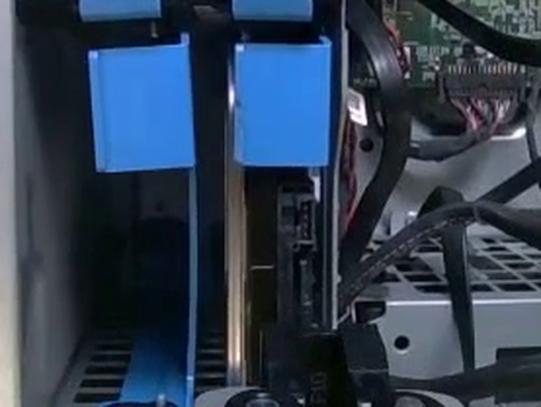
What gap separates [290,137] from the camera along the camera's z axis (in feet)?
0.541

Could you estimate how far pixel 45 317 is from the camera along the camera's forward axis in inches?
7.96

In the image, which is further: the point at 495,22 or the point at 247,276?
the point at 495,22

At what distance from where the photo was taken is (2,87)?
147 millimetres

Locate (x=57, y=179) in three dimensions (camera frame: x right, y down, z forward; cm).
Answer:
(-5.6, -0.7, 20.2)

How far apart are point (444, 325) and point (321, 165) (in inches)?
3.54

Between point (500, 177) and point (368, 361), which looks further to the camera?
point (500, 177)

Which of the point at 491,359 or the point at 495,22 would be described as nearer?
the point at 491,359

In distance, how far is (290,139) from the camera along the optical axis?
0.165m

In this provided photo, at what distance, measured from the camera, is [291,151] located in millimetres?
165

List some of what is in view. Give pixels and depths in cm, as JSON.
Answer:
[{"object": "disk", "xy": [280, 108], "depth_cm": 16.4}]

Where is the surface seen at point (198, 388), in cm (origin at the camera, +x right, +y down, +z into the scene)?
(-1.9, 4.7, 20.7)

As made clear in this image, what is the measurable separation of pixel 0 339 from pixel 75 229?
0.257 ft

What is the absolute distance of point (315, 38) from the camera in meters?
0.167

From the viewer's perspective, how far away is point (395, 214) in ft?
1.028

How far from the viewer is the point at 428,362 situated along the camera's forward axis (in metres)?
0.236

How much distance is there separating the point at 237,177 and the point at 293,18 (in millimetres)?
37

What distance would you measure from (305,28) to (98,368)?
126mm
